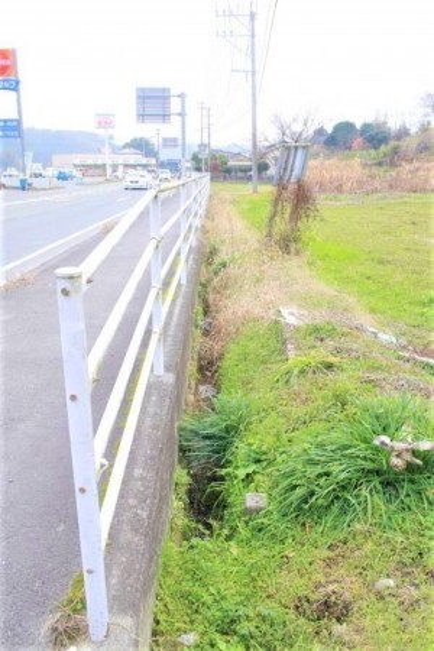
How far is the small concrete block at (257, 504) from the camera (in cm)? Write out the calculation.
Edge pixels: (244, 502), (267, 502)
Physical size ≈ 12.1 cm
Apparent size = 267 - 244 = 23 px
Focal length ≈ 610 px
Depth = focal length · physical size / apparent size = 610 · 12.1 / 23 = 320.9 cm
